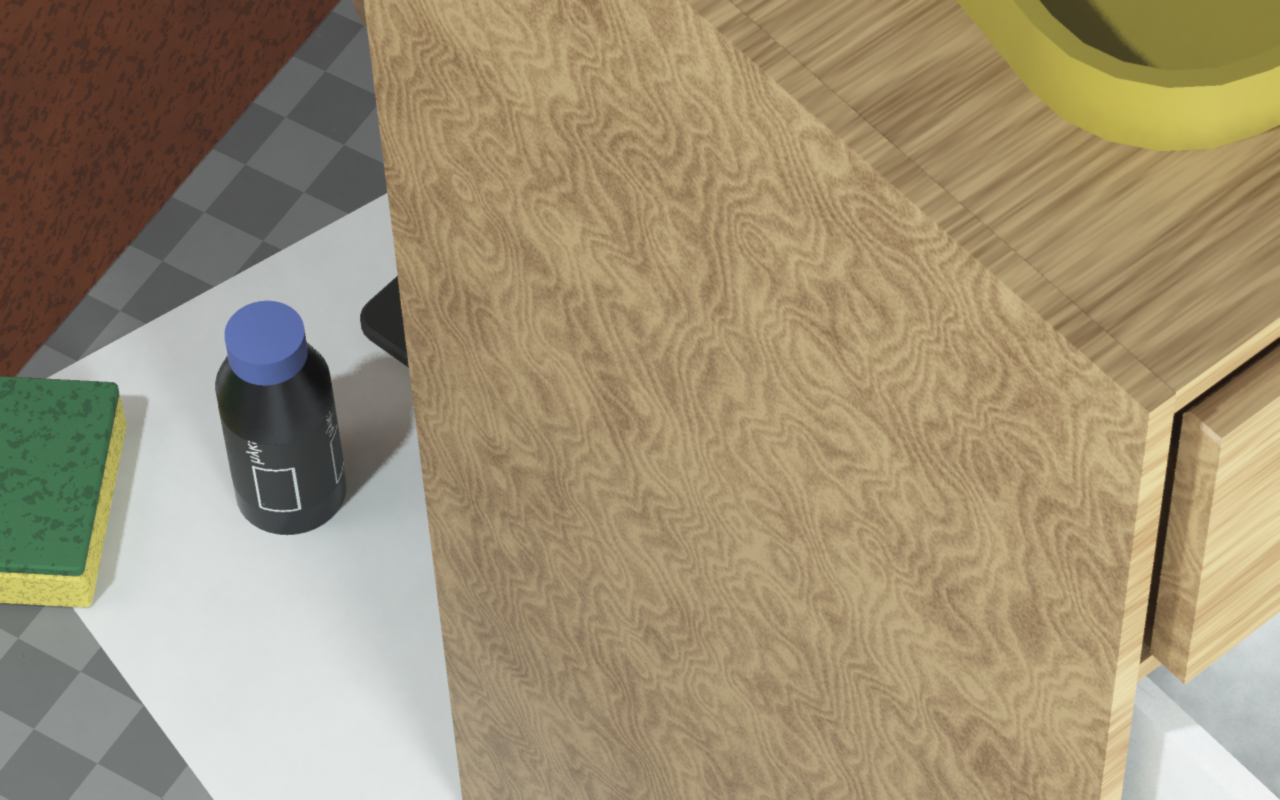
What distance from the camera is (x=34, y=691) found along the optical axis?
5.023ft

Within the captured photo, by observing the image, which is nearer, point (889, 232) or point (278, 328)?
point (889, 232)

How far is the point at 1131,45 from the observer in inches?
37.30

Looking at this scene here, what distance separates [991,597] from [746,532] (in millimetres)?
123

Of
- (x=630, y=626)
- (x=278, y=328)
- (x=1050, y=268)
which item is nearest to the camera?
(x=1050, y=268)

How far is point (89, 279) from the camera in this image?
2039 millimetres

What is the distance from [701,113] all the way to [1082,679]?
0.168 meters

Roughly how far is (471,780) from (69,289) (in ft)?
2.089

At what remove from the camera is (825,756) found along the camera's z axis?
3.813 feet

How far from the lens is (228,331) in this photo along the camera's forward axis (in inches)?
59.06

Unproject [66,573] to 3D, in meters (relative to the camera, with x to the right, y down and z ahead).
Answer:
(-0.218, 0.066, 1.531)

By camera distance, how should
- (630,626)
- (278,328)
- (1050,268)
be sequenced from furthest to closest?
(278,328)
(630,626)
(1050,268)

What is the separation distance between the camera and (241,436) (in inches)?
59.90

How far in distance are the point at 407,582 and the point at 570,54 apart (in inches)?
21.60

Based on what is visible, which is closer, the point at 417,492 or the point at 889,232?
the point at 889,232

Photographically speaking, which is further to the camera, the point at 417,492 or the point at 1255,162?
the point at 417,492

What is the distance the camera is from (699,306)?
41.60 inches

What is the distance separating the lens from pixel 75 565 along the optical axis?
152.9 cm

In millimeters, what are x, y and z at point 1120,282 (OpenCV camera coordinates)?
(109, -27, 910)

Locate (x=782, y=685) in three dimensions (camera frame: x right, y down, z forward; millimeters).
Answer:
(41, 82, 1159)

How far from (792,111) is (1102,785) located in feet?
0.646

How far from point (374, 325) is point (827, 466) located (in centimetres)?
59.4

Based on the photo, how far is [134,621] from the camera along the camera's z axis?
5.077ft
